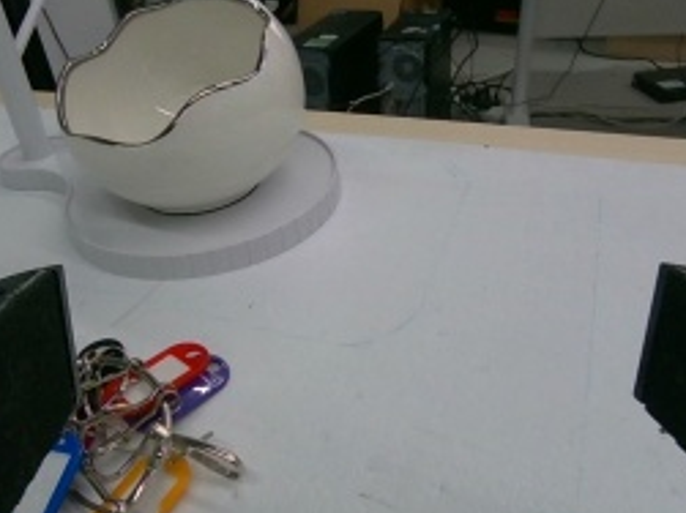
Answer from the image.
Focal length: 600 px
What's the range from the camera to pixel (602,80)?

Around 214.0 cm.

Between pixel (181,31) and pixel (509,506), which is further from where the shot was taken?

Pixel (181,31).

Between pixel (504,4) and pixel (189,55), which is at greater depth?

Pixel (504,4).

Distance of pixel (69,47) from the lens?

Around 218.8 cm.

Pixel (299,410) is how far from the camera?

Around 22.7 cm.

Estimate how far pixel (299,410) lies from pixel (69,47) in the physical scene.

Around 237.4 cm.

